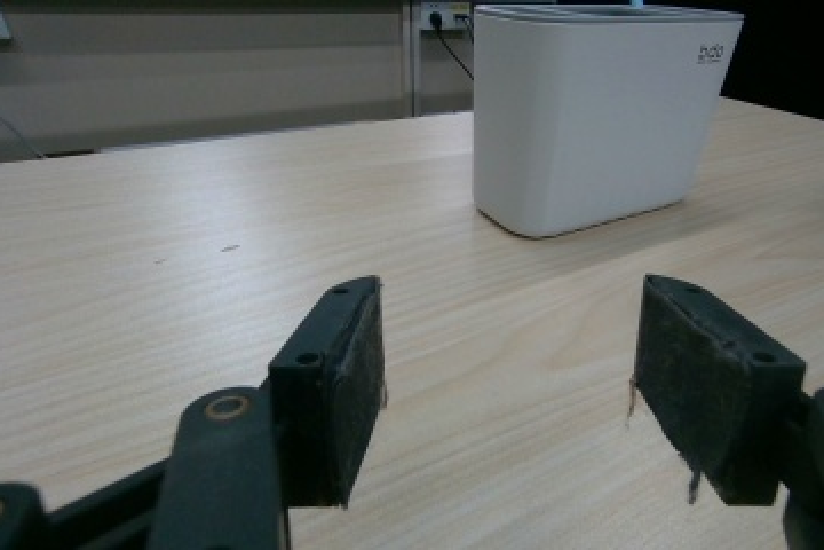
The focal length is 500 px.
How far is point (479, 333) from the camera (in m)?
0.209
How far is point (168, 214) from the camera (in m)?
0.287
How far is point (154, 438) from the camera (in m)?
0.156
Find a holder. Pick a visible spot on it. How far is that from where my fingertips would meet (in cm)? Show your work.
Where the fingertips would meet: at (514, 308), depth: about 11.4 cm
Holder: at (605, 113), depth: about 25.2 cm
Forward = object depth - fingertip depth = 25.2 - 11.4 = 13.8 cm
Right of the fingertips: about 5.8 cm
Down from the fingertips: about -9.0 cm
Total distance = sqrt(forward^2 + right^2 + down^2) = sqrt(13.8^2 + 5.8^2 + (-9.0)^2) = 17.5 cm
